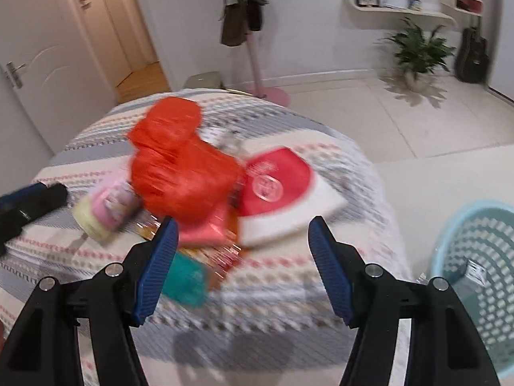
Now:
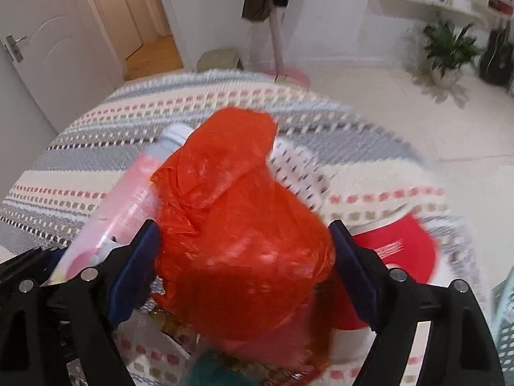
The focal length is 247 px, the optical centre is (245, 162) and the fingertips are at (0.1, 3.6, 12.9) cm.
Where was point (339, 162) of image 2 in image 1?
[261, 134]
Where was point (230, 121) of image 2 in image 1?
[171, 104]
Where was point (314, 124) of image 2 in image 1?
[247, 115]
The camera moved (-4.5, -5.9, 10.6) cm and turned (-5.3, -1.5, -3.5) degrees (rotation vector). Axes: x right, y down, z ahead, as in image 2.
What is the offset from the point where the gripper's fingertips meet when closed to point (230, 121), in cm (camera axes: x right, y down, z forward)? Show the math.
Match in image 1: (171, 104)
Lens distortion: too large to triangulate
Estimated depth ≈ 12.9 cm
Right of the camera = (x − centre x) × depth ÷ focal length = (230 − 245) × 12.9 ÷ 247 = -0.8 cm
Down from the camera = (y − centre y) × depth ÷ focal length = (121 − 162) × 12.9 ÷ 247 = -2.1 cm
From the fingertips = (right, down, depth) − fingertips = (-0.8, -2.1, 12.9) − (0.1, 3.6, 12.9) = (-0.9, -5.7, 0.0) cm
Between the fingers? no
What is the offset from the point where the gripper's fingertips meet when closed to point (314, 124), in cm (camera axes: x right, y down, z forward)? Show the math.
Match in image 1: (247, 115)
Lens distortion: small
With the camera's turn undone = (247, 115) rotated by (5.3, 1.5, 3.5) degrees = (257, 91)
Disparity in x = 257 − 314 = -57 px
Pixels from centre = 257 − 245 = 12 px
Depth = (focal length × move right − pixels from centre × move ahead) ÷ disparity = (247 × (-4.5) − 12 × 10.6) ÷ (-57) = (-1111.5 − 127.2) ÷ (-57) = -1238.7 ÷ (-57) = 21.7 cm
Right of the camera ≈ 6.3 cm
Down from the camera ≈ -3.4 cm
From the fingertips = (right, down, depth) − fingertips = (6.3, -3.4, 21.7) − (0.1, 3.6, 12.9) = (6.2, -7.0, 8.8) cm
Between the fingers? no
